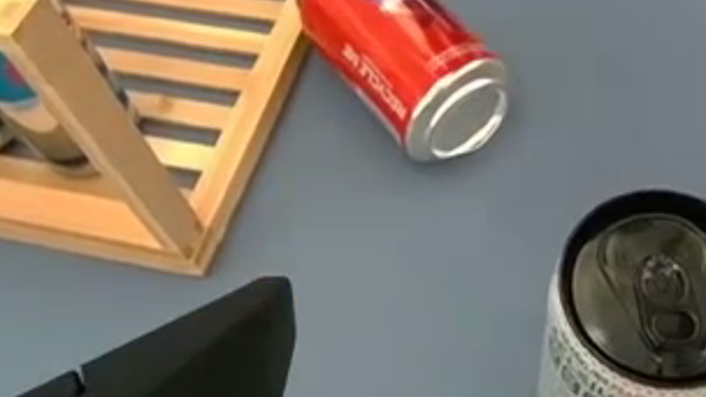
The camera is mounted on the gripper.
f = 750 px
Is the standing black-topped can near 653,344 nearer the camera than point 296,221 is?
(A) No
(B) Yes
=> B
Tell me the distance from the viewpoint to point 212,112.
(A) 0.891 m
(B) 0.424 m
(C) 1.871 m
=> B
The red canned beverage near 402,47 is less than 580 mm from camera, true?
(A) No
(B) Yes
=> B
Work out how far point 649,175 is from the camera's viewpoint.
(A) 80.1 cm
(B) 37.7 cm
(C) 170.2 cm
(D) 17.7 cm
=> B
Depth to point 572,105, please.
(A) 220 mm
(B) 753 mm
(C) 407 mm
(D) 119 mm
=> C
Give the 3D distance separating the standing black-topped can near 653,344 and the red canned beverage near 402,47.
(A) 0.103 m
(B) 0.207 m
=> B
